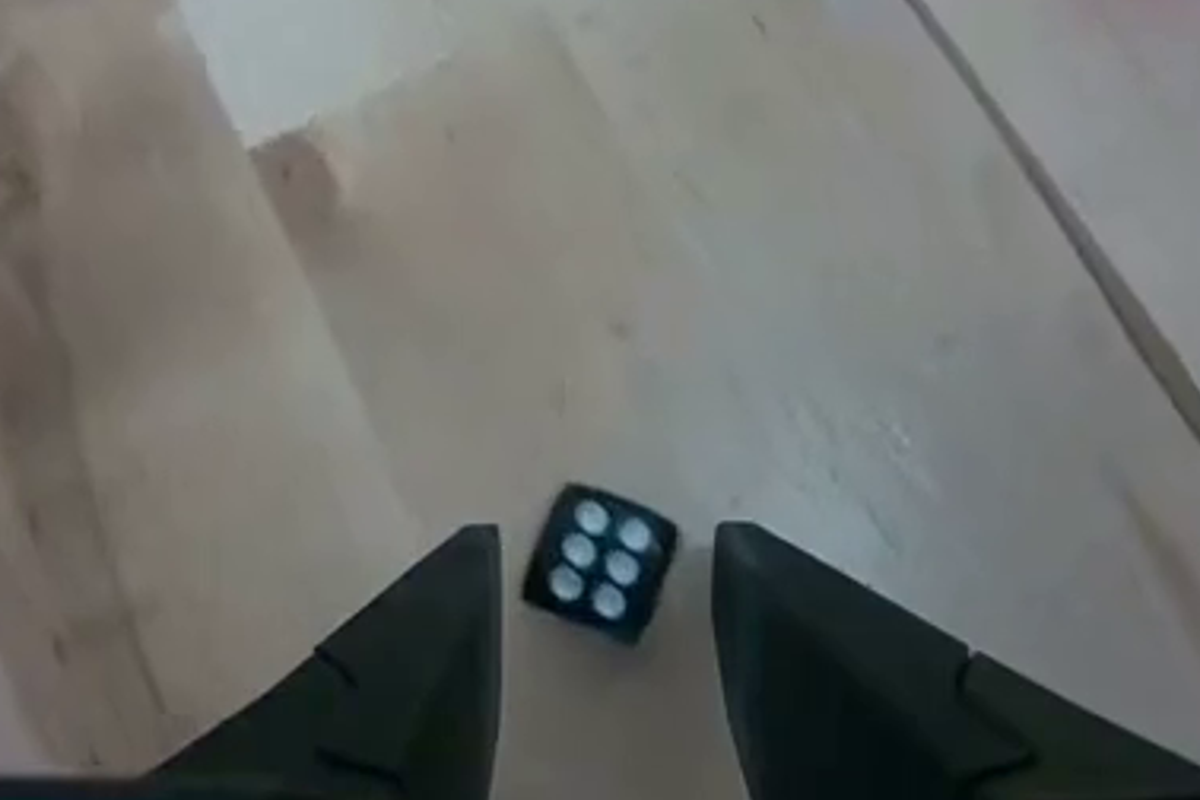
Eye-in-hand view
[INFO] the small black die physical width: 14 mm.
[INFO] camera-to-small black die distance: 106 mm.
